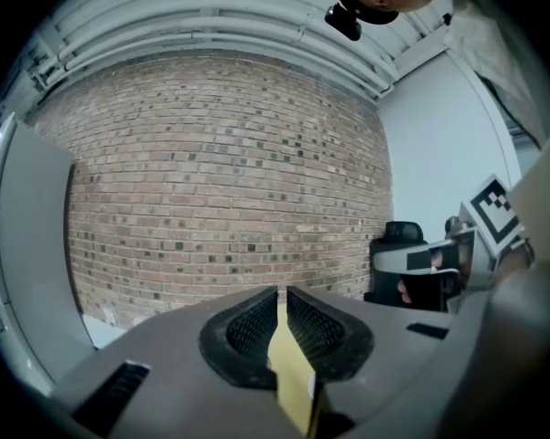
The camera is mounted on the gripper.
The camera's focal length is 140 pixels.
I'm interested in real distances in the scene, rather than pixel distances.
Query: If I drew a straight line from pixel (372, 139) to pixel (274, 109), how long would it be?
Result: 97.4cm
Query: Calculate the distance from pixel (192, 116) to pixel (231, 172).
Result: 44.3cm
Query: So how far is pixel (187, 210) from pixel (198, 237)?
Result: 15.1cm
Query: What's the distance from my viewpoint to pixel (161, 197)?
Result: 59.1cm
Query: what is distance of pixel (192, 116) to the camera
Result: 62.2cm
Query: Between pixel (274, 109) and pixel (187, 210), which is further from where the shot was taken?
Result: pixel (274, 109)
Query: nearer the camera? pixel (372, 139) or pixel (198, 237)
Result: pixel (198, 237)
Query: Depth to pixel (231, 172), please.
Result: 69.1cm
